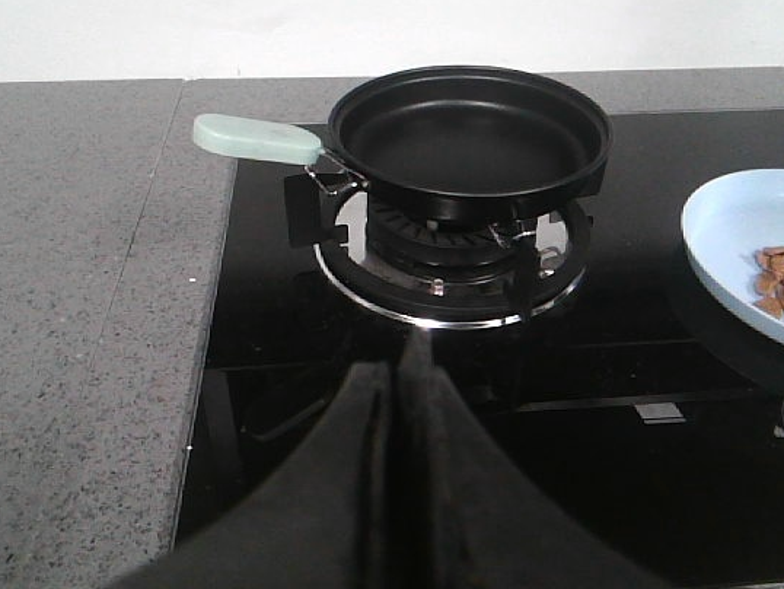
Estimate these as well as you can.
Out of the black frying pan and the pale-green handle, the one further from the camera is the black frying pan.
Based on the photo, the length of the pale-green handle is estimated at 0.063 m.
